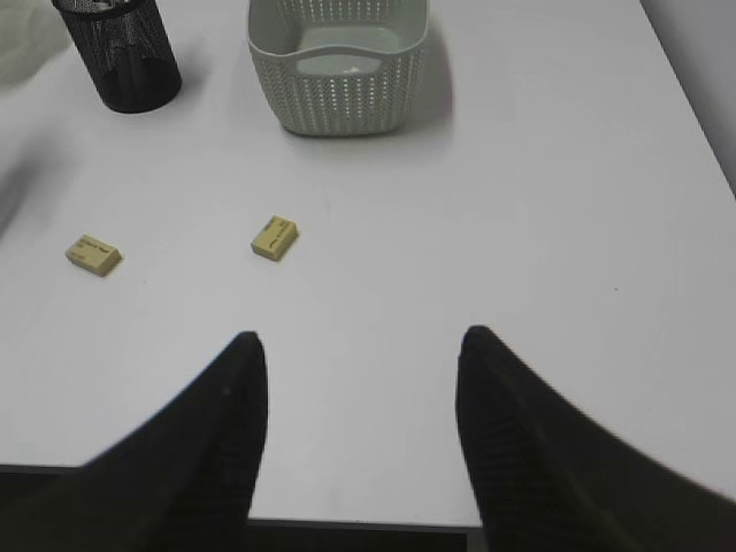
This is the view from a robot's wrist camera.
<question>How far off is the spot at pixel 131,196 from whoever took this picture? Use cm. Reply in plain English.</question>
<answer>Looking through the camera, the spot at pixel 131,196 is about 45.5 centimetres away.</answer>
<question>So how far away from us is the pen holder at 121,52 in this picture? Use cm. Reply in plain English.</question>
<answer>Relative to the camera, the pen holder at 121,52 sits at a depth of 48.1 centimetres.</answer>
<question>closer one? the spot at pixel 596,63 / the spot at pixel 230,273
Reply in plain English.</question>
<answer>From the camera's viewpoint, the closer of the spot at pixel 596,63 and the spot at pixel 230,273 is the spot at pixel 230,273.</answer>
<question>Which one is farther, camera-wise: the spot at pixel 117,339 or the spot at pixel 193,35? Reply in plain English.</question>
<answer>Seen from the camera, of the spot at pixel 117,339 and the spot at pixel 193,35 the further one is the spot at pixel 193,35.</answer>
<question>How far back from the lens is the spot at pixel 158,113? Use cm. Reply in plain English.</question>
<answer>From where the picture was taken, the spot at pixel 158,113 is about 51.9 centimetres away.</answer>
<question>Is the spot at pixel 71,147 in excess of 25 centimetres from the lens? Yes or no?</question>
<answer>yes</answer>
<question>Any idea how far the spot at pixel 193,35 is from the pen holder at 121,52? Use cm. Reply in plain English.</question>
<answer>The spot at pixel 193,35 and the pen holder at 121,52 are 13.2 centimetres apart.</answer>
